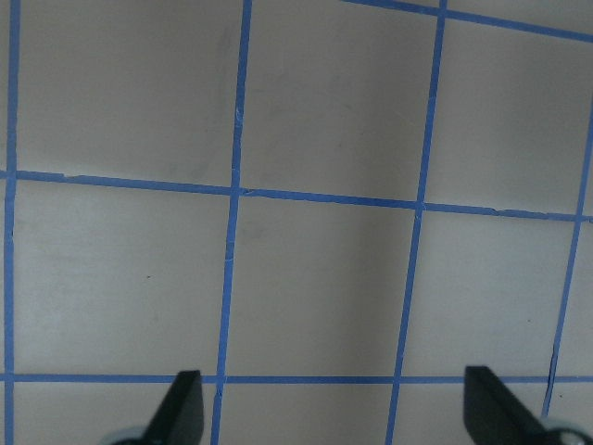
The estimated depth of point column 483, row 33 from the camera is 20.7 inches.
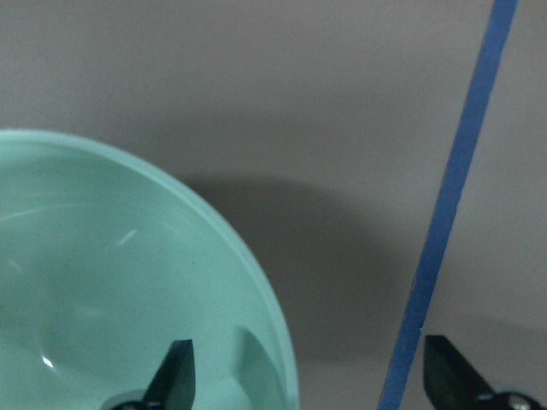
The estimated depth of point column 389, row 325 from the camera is 7.0 inches.
